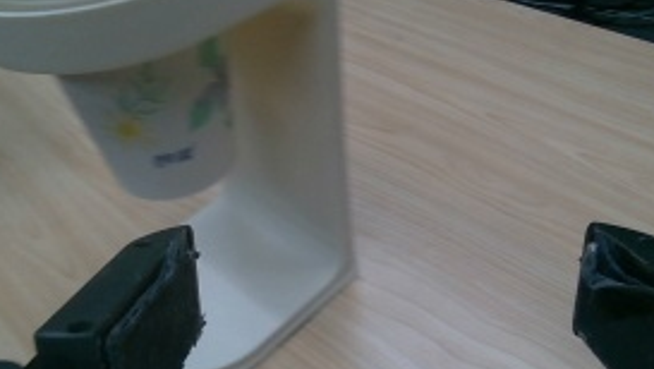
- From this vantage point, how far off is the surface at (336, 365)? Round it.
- 0.26 metres
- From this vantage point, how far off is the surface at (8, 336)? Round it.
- 0.29 metres
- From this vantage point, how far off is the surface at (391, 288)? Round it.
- 0.29 metres
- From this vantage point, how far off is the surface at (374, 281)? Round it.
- 0.29 metres
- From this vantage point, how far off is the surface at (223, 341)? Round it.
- 0.26 metres
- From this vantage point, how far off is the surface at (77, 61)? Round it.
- 0.15 metres
